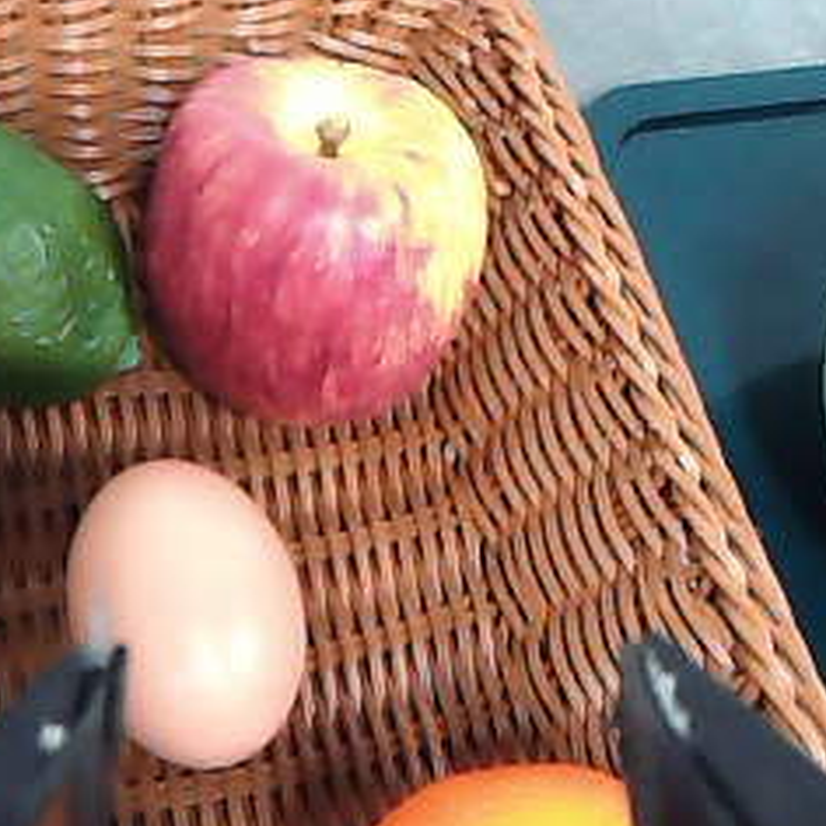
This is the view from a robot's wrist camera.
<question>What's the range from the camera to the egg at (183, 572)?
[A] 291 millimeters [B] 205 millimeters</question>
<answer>A</answer>
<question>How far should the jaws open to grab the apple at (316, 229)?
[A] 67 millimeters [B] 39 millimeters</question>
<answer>A</answer>
